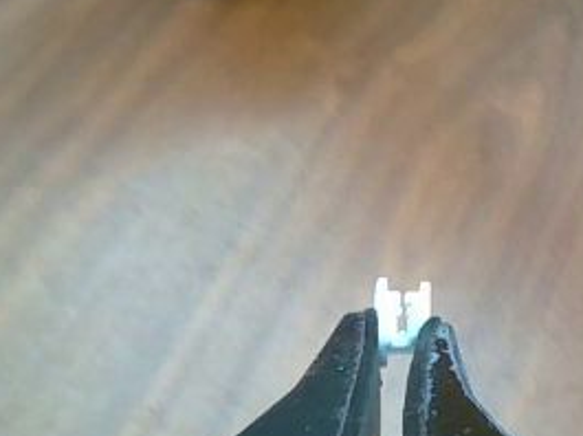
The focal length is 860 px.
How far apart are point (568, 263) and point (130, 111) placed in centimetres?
23.0

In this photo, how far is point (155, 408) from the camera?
14.81 inches

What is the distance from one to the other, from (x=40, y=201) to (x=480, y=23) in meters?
0.25

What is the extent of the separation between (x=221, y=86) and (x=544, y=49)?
0.19 metres

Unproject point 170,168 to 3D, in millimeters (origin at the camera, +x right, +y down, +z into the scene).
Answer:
(-54, -23, 409)

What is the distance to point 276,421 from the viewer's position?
0.10m

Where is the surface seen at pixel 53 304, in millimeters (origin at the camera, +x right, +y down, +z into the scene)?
(-97, 36, 381)

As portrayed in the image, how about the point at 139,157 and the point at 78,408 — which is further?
the point at 139,157

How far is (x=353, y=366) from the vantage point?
11.7 centimetres

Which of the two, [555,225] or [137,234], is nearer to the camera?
[137,234]

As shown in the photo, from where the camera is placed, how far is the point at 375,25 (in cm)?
45.4

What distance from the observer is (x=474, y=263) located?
0.42 meters

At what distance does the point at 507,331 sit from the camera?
0.42 meters

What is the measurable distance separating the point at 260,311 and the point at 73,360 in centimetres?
8.0

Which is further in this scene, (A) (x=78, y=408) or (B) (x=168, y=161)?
(B) (x=168, y=161)

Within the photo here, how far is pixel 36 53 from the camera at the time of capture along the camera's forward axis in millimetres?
413

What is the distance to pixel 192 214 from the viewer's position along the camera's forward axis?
1.327ft

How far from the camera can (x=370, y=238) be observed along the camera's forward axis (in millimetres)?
418

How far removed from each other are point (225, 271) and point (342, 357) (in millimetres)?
279

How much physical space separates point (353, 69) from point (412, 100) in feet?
0.11

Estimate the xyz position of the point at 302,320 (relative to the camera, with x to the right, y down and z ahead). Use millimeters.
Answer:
(6, 47, 400)
